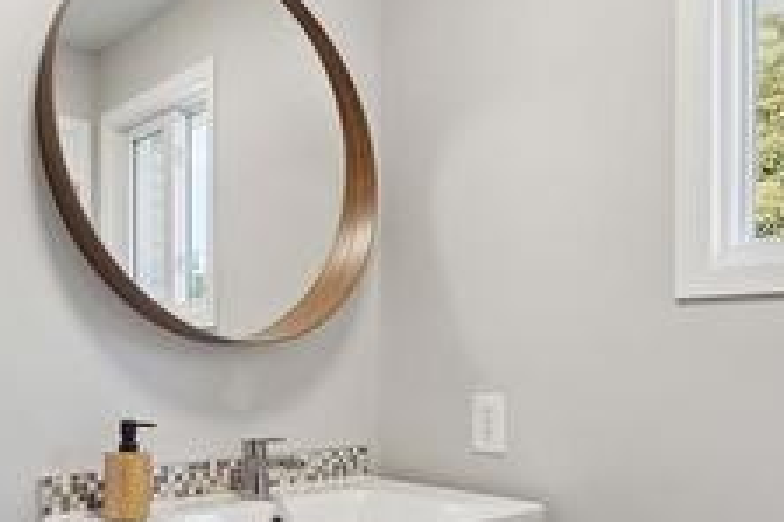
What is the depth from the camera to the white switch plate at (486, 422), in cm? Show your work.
Edge pixels: (488, 392), (488, 453)
True size across the view ≈ 13.0 cm
Size in the image = 453 - 392 = 61 px
Focal length ≈ 780 px
Distance = focal length · true size / size in the image = 780 · 13.0 / 61 = 166.2 cm
